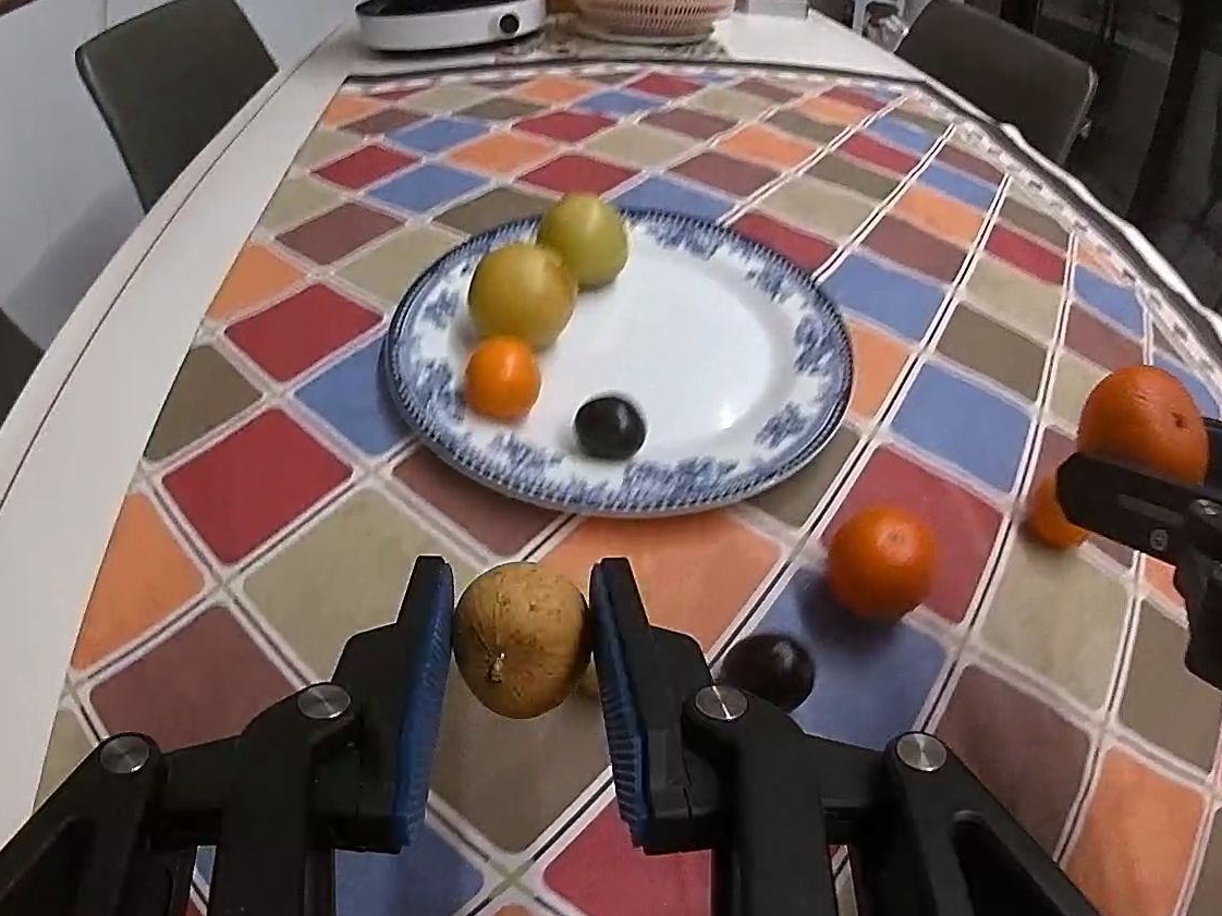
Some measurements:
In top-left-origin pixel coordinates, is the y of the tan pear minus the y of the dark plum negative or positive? positive
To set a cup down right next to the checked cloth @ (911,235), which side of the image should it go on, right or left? right
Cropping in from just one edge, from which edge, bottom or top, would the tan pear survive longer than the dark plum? top
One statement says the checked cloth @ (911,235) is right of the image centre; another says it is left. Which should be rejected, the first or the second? the second
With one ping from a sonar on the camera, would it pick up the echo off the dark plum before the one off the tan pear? no
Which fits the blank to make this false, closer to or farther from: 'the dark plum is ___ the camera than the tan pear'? closer to
